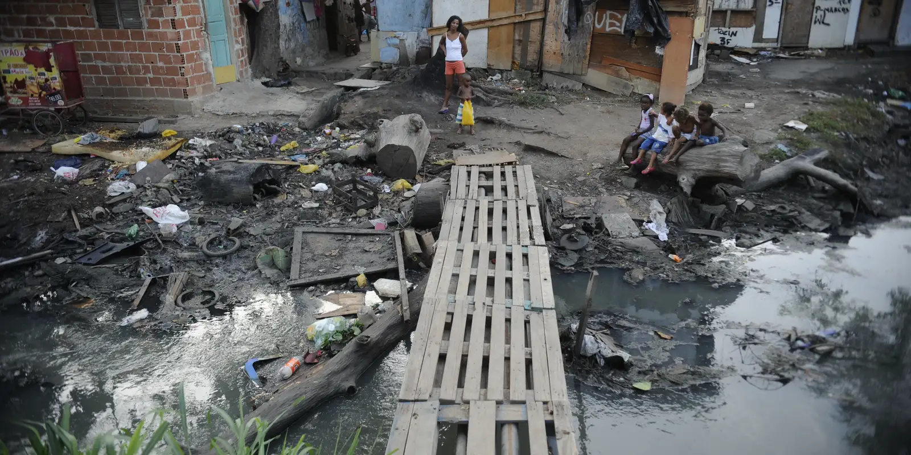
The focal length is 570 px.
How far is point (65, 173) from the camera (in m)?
7.207
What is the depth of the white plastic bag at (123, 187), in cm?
675.8
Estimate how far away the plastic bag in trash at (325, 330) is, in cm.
444.1
